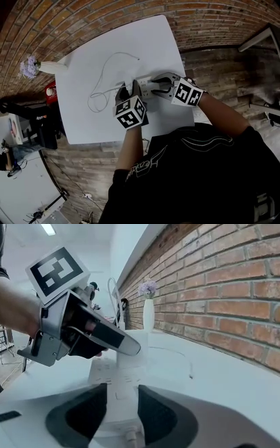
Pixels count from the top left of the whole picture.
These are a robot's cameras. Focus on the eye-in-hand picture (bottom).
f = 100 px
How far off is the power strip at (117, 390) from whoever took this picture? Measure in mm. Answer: 118 millimeters
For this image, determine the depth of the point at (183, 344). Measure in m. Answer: 0.431 meters
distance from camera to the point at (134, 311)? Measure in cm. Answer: 130.3 centimeters
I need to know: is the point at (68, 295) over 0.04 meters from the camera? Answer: Yes
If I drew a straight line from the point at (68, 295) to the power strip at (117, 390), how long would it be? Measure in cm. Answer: 12.7 centimeters
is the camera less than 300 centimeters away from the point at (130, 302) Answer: Yes
